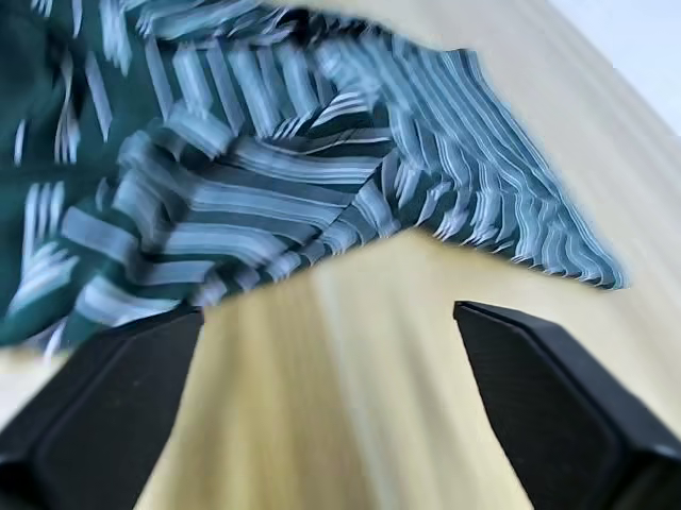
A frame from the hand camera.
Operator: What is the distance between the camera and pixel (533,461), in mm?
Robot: Somewhere near 64 mm.
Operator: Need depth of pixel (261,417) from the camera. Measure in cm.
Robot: Approximately 13.5 cm.
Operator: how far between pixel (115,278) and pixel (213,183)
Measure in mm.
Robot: ~70 mm
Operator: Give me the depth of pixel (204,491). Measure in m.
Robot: It's about 0.117 m away.
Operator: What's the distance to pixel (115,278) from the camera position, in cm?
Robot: 12.7 cm or so.
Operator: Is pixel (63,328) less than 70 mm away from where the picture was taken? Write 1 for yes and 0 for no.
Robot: 0
